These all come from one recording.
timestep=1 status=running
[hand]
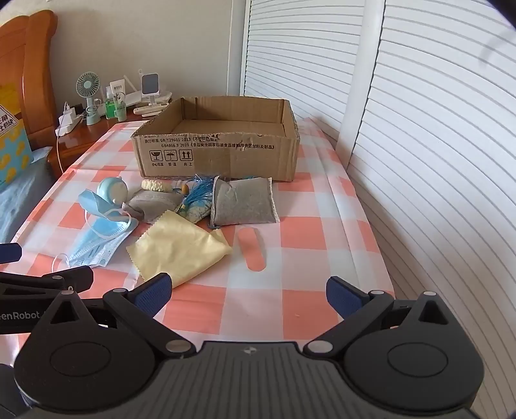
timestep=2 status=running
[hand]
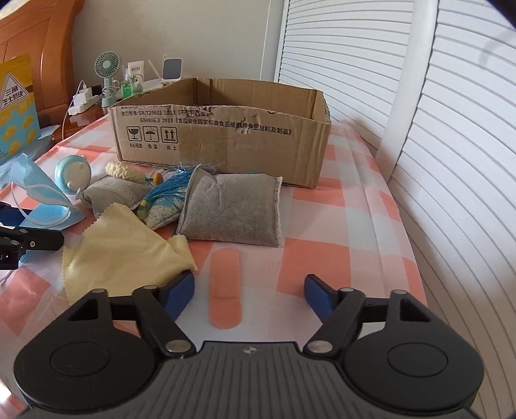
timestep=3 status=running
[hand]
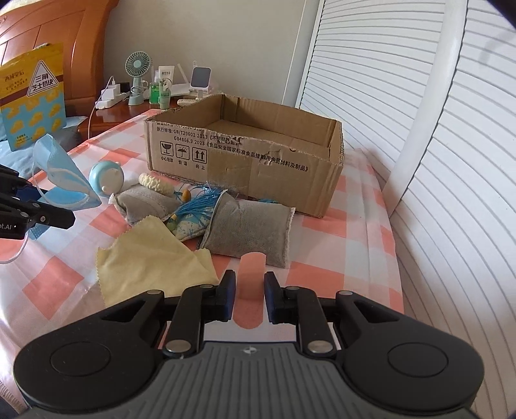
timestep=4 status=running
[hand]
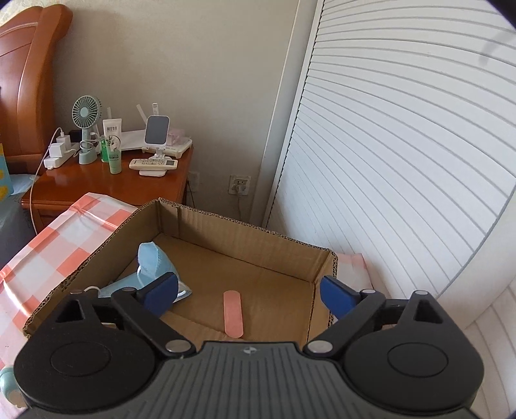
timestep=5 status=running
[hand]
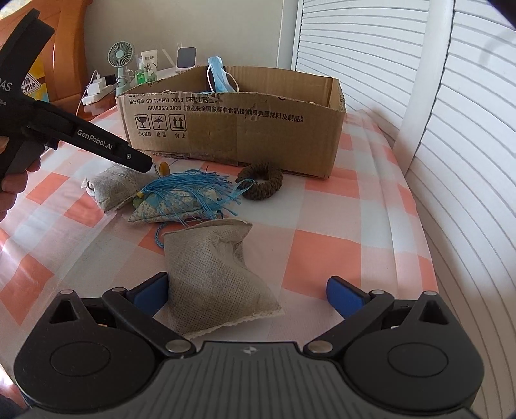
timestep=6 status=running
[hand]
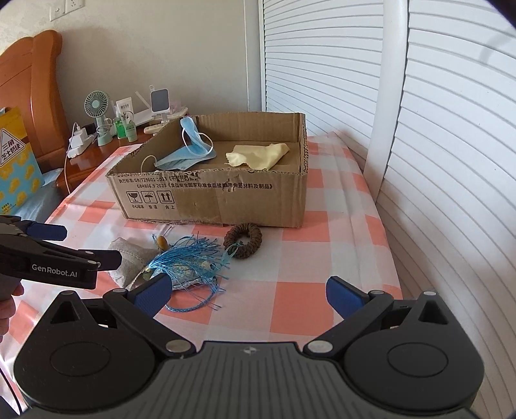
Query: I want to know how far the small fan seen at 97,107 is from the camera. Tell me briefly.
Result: Estimated at 68.0 cm.
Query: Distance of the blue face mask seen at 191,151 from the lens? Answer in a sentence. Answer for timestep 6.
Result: It's about 37.2 cm away.
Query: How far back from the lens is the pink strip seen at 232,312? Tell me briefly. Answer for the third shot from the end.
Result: Close to 26.1 cm.
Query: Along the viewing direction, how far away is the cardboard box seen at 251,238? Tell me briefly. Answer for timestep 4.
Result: About 30.9 cm.
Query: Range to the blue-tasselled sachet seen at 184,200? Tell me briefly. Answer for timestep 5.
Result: Estimated at 18.2 cm.
